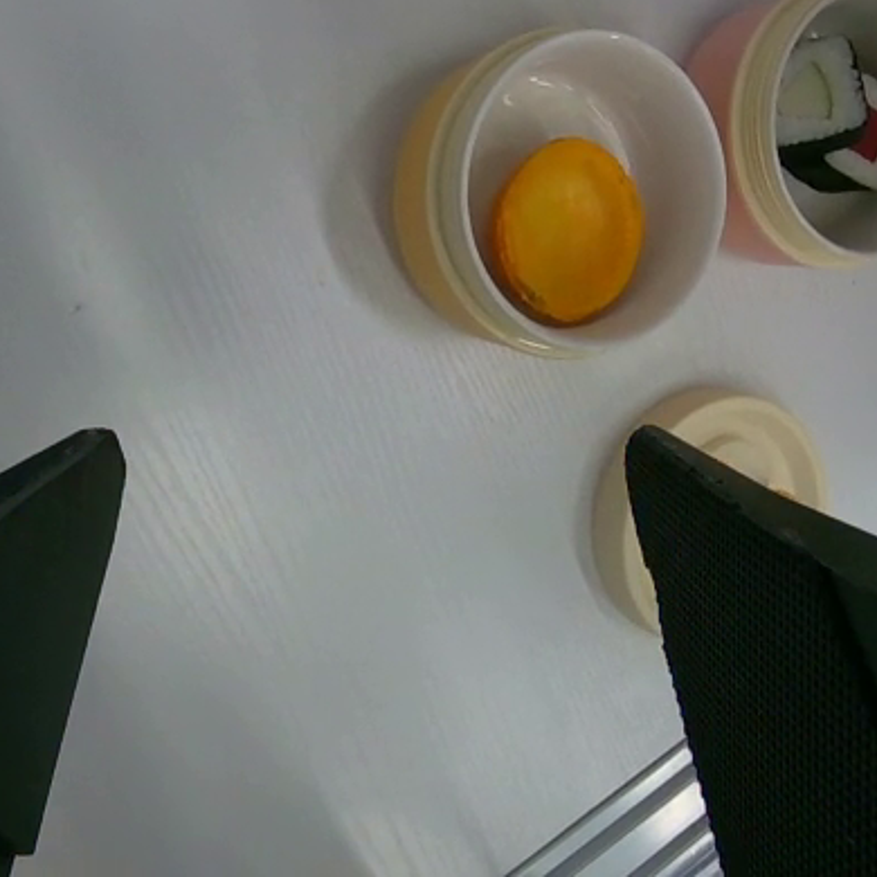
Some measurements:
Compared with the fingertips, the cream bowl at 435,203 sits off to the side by 0.022 meters to the right.
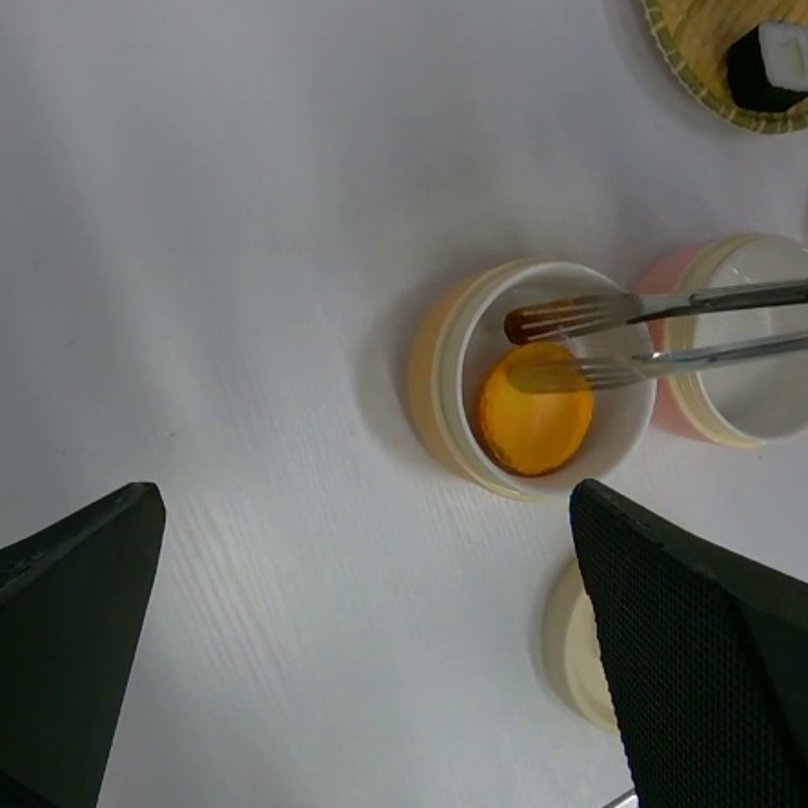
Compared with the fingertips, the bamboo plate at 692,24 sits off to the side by 0.183 meters to the right.
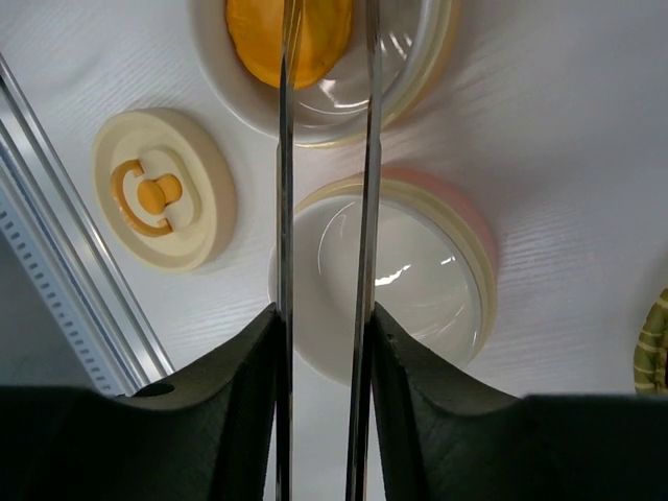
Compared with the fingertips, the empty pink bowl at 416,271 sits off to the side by 0.050 meters to the right.
